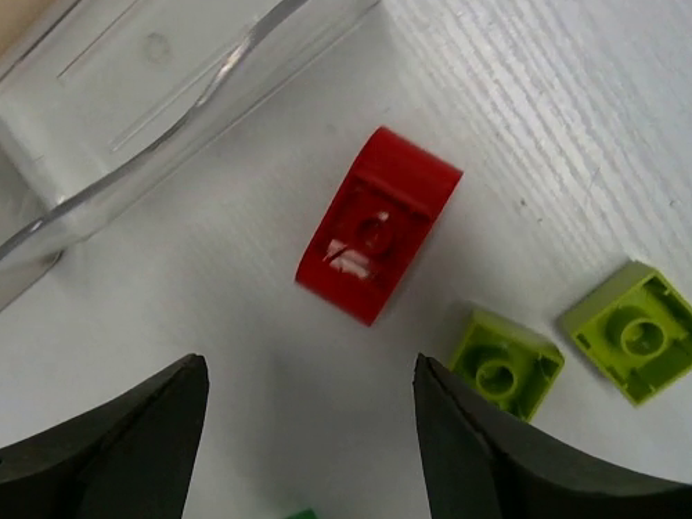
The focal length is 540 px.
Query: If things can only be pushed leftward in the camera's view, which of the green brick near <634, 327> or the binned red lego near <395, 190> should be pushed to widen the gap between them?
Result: The binned red lego
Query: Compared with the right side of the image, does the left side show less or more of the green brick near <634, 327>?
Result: Less
